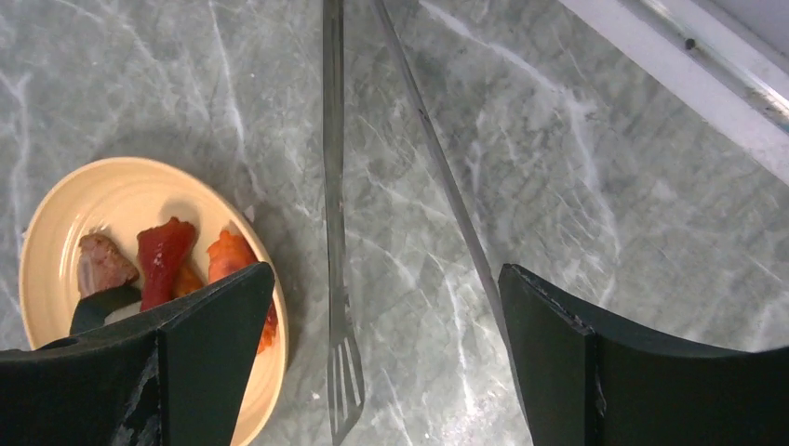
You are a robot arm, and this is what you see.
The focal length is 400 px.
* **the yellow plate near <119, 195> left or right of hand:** Left.
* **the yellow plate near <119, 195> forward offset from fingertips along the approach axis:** 9.5 cm.
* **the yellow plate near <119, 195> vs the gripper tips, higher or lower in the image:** Higher.
